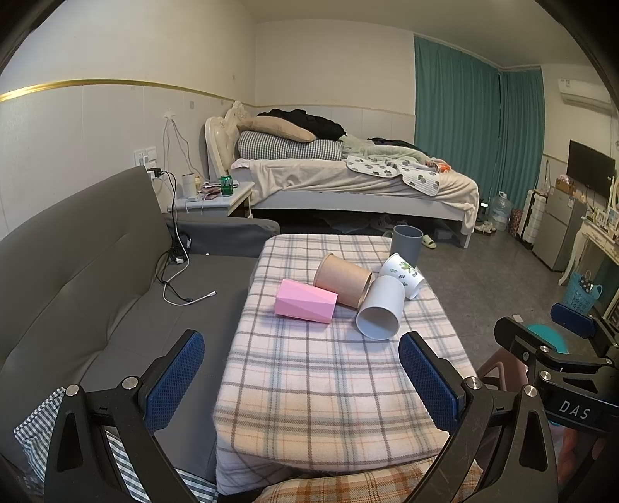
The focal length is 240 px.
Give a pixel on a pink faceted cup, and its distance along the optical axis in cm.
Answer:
(306, 301), 38.0 cm

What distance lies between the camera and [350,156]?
1743mm

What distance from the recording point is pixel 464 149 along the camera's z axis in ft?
8.288

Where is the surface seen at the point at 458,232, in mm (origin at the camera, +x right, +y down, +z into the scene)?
(1396, -286, 1761)

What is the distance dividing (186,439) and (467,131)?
401.5cm

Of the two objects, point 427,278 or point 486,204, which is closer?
point 427,278

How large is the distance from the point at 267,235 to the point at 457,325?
1.042 meters

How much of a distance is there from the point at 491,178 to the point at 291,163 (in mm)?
3249

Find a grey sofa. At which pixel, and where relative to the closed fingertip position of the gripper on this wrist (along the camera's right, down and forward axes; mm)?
(97, 279), offset (-648, 10, 424)

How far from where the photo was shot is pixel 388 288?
0.378 m

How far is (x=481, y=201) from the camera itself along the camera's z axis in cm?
273.4

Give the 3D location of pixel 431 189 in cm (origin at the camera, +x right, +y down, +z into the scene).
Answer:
(95.1, -54.7, 148.6)

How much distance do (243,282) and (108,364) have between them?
556 millimetres

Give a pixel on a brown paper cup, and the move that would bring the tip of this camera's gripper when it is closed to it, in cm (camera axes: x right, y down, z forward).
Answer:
(342,279), offset (7.3, -0.9, 27.5)

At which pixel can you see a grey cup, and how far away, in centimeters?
[405,243], 47.9 centimeters

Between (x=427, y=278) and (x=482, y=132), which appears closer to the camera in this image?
(x=427, y=278)

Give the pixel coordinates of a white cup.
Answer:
(381, 308)

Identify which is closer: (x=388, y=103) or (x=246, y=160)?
(x=246, y=160)

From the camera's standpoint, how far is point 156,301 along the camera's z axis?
0.732 metres

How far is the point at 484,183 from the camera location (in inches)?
105.79

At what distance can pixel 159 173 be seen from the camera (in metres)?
0.914

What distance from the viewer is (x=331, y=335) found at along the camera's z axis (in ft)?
1.249

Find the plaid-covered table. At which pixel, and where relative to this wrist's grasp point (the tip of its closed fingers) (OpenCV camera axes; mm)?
(341,391), offset (56, 137, 159)
